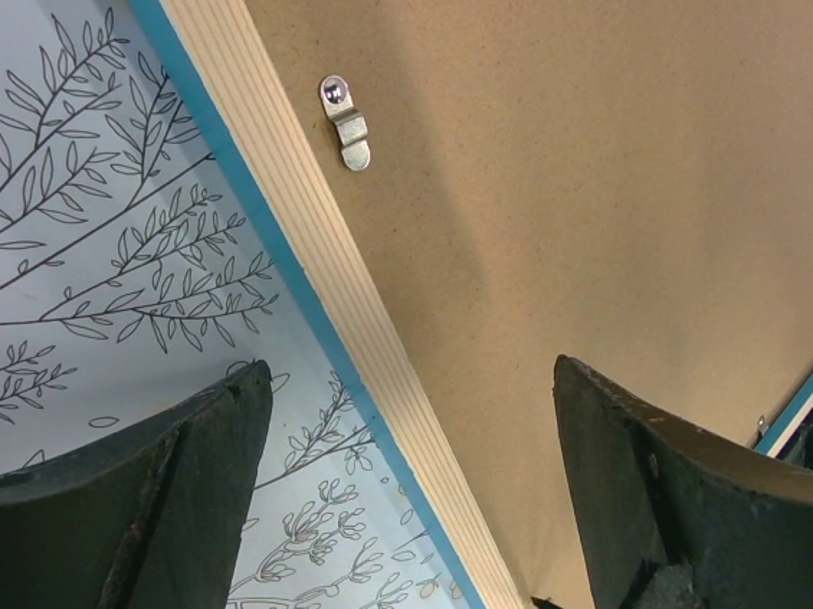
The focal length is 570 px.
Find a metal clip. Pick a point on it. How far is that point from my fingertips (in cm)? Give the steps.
Where the fingertips would meet: at (408, 375), depth ≈ 14.9 cm
Metal clip: at (341, 113), depth ≈ 13.3 cm
Ahead = object depth - fingertip depth = 13.3 - 14.9 = -1.6 cm
Right of the fingertips ≈ -1.6 cm
Down from the fingertips ≈ -6.4 cm
Straight-line distance = sqrt(ahead^2 + right^2 + down^2) = sqrt((-1.6)^2 + (-1.6)^2 + (-6.4)^2) = 6.8 cm
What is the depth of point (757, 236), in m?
0.287
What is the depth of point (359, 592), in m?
0.198
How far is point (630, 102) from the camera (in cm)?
19.7
